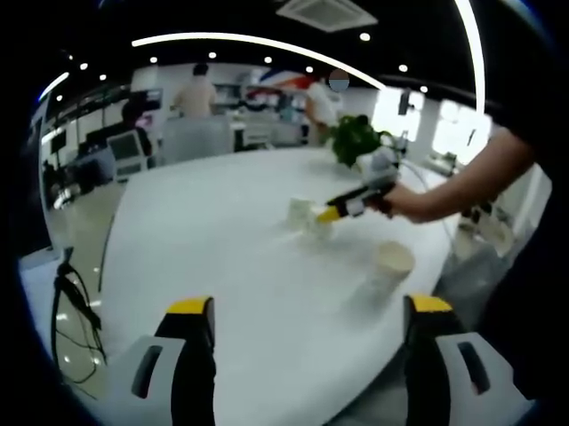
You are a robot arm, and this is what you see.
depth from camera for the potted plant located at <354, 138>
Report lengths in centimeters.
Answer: ~75.9 cm.
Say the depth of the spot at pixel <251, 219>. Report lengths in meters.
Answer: ~0.497 m.
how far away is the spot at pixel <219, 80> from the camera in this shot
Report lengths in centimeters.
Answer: ~353.3 cm.
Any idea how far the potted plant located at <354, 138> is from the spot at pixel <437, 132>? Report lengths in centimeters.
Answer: ~473.1 cm.
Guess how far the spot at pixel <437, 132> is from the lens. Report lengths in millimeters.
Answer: ~3638 mm.
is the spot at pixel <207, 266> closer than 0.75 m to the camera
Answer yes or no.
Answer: Yes.
